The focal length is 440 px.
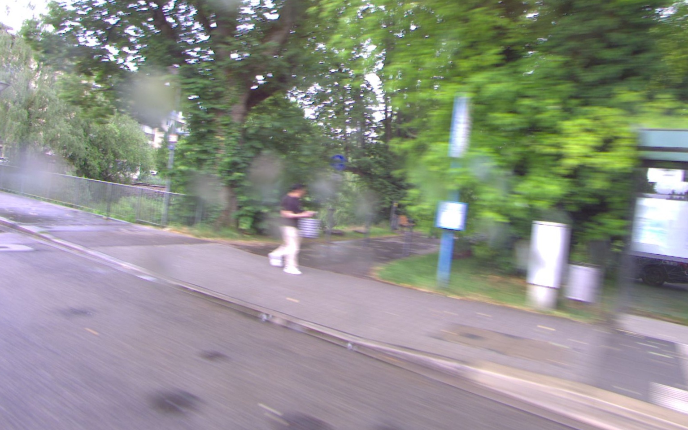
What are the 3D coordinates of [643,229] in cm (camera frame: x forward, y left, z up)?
(707, -504, -24)

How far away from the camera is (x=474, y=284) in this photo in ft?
26.3

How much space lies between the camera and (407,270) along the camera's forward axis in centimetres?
903

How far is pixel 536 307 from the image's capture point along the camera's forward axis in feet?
22.1

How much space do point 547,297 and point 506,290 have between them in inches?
50.6

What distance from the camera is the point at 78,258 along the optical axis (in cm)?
802

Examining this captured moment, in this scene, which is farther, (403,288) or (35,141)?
(35,141)

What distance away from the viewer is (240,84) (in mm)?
12879

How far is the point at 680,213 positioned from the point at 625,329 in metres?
2.30

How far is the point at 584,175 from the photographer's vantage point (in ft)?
25.6

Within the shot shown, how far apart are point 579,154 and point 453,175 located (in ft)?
6.87

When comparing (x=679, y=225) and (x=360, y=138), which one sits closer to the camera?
(x=679, y=225)

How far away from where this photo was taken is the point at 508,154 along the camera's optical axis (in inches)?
316

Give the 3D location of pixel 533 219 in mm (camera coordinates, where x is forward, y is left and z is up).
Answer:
(7892, -3501, -75)

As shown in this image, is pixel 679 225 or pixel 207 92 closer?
pixel 679 225

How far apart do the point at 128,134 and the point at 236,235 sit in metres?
54.7

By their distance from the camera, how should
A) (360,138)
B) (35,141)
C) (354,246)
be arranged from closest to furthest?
(354,246), (360,138), (35,141)

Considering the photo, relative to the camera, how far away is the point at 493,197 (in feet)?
23.7

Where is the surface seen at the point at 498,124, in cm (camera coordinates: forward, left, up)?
(929, -334, 188)

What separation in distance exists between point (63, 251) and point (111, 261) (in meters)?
1.29

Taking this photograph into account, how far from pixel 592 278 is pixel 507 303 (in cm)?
141

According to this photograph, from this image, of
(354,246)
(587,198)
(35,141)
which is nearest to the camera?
(587,198)

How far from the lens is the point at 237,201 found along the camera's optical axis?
42.6ft
